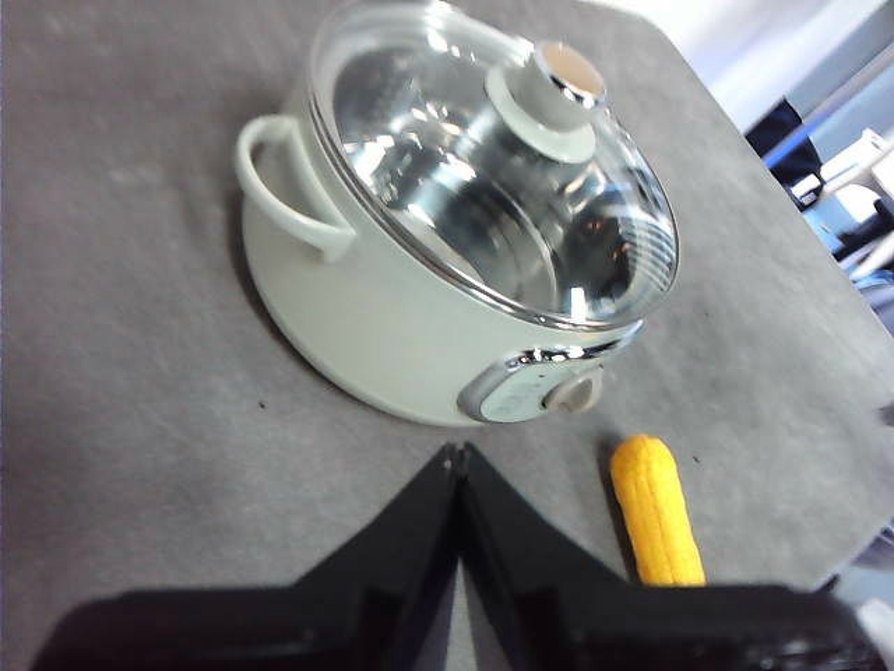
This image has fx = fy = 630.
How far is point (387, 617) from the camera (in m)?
0.066
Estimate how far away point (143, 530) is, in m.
0.294
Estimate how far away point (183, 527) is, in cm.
30.3
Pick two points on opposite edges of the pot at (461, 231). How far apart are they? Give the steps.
Actual size ≈ 21.6 cm
Edges: (340, 384), (564, 45)
Size in pixels = sqrt((564 - 340)^2 + (384 - 45)^2) = 406 px
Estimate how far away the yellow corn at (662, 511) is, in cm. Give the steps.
Actual size ≈ 4.0 cm
Edges: (625, 521), (685, 505)
Size in pixels = sqrt((685 - 625)^2 + (521 - 505)^2) = 62 px
Distance from the camera = focal length * actual size / size in pixels = 630 * 4.0 / 62 = 40.6 cm
